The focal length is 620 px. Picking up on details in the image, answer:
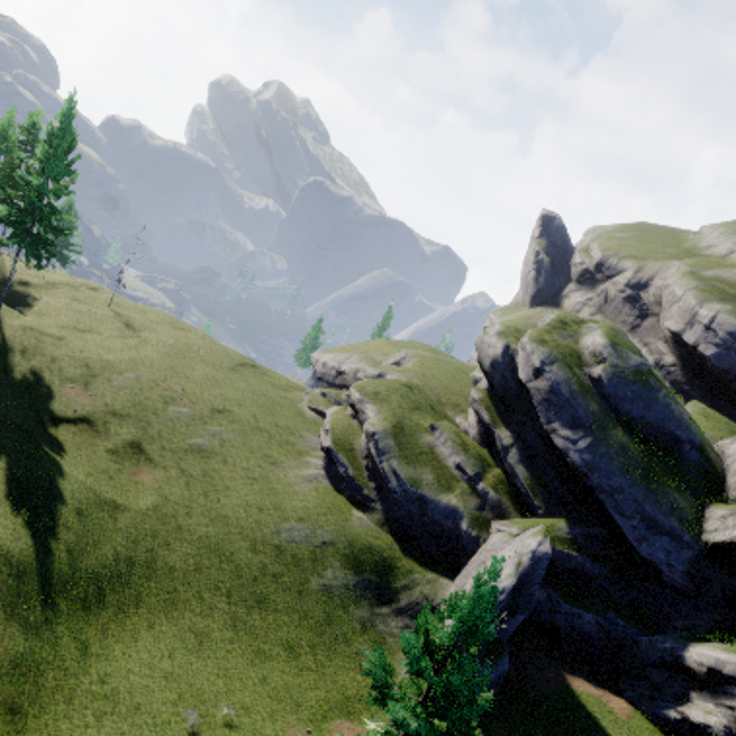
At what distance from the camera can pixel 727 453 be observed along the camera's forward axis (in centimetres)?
3711

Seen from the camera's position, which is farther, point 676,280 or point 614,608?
point 676,280

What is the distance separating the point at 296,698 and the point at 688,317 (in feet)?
151

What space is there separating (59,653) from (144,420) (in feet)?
59.1

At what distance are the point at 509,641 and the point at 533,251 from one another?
52.8 m

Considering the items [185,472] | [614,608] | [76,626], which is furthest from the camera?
[185,472]

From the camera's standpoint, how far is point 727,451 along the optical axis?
37.3m

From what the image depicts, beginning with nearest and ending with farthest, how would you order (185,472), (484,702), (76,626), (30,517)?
1. (484,702)
2. (76,626)
3. (30,517)
4. (185,472)

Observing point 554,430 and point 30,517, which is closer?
point 30,517

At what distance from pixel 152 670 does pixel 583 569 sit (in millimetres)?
21891

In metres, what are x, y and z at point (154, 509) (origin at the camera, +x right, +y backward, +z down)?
(-11.36, -31.55, 7.53)

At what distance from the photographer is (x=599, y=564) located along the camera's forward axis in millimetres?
33770

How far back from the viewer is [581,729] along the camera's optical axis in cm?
2727

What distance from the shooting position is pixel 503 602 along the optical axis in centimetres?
2789

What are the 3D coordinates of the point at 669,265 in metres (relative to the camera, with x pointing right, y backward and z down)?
(28.13, -63.69, -9.74)

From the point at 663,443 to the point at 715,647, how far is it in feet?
33.6

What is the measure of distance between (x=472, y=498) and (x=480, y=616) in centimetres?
2242

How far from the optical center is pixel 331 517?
1400 inches

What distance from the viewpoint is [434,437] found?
4016cm

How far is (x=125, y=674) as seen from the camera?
74.4ft

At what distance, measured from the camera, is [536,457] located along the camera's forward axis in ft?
125

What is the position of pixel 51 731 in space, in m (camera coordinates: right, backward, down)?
(-10.37, -19.07, 11.90)

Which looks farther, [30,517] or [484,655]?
[484,655]
